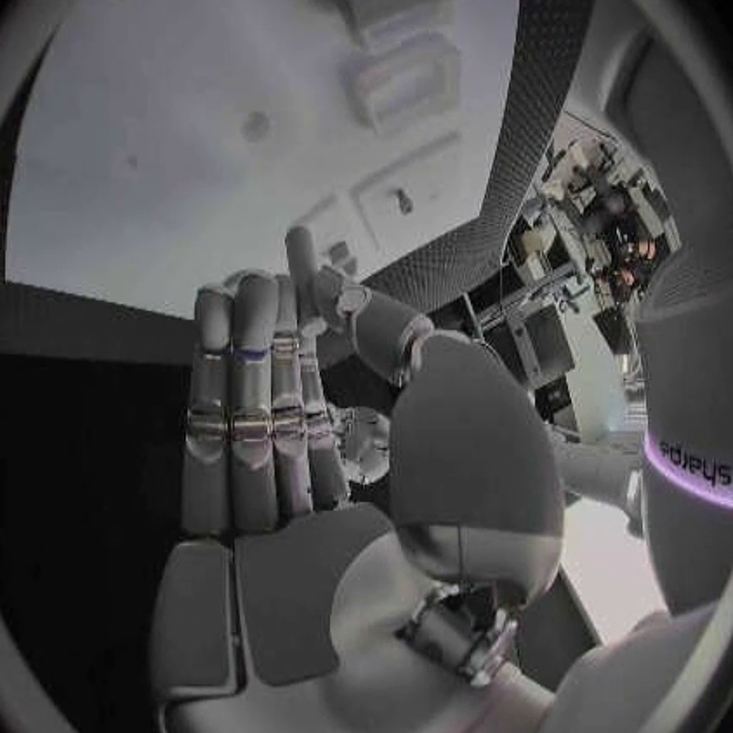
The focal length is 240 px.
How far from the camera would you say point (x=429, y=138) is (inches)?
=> 6.3 inches
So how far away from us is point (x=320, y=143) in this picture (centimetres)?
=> 13.7 centimetres
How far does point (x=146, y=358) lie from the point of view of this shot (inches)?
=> 9.7 inches
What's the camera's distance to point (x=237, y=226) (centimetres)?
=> 16.6 centimetres
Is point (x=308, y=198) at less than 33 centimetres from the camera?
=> Yes
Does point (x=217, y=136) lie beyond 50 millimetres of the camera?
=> Yes
